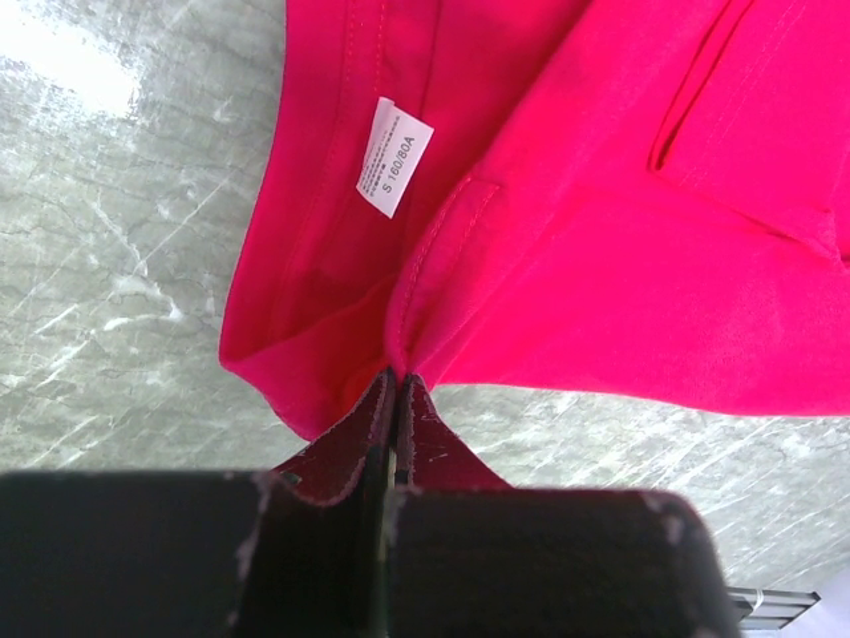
Work out how long the white size label is. Measure in millimetres.
Answer: 29 millimetres
Estimate the camera's range to the white size label. Measure in millimetres.
Answer: 152 millimetres
